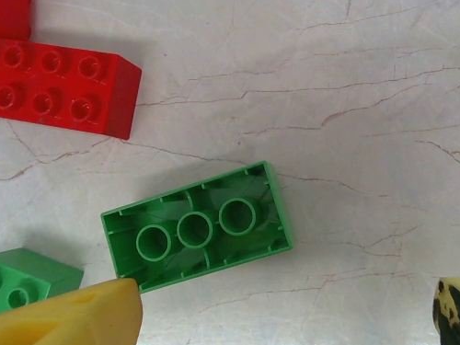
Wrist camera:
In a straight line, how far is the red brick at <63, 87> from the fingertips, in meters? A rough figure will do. Something like 0.12 m.
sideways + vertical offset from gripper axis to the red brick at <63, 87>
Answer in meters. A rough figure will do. The gripper should go 0.09 m to the left and 0.04 m up.
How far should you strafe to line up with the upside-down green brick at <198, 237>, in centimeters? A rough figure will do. 3 cm to the left.
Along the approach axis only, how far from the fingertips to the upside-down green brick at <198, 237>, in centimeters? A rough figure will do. 4 cm from the fingertips.
